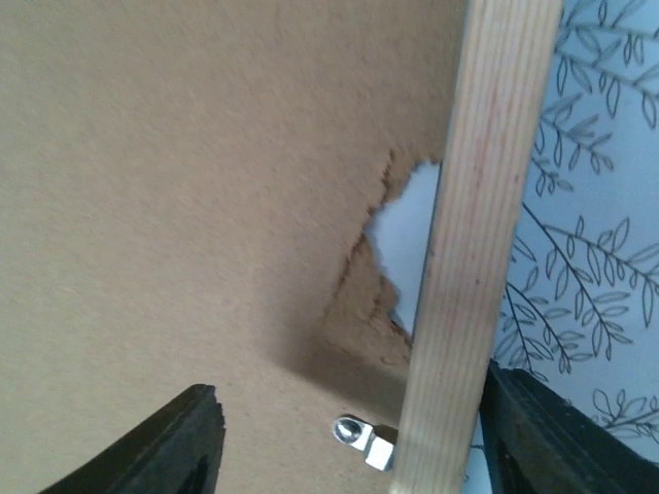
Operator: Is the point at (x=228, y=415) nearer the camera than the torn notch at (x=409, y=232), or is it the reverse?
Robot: The torn notch at (x=409, y=232)
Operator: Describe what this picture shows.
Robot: A close-up of a brown board with a torn patch and a small metal fitting, beside a pale wooden strip and a white surface with a leafy pattern, with dark gripper fingers at the bottom edge.
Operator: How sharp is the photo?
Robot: It is somewhat soft and slightly blurry, though the main shapes are clear.
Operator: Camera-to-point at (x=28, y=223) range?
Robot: 14.4 cm
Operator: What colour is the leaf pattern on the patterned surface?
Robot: Dark grey or black
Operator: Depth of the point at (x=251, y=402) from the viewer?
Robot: 12.7 cm
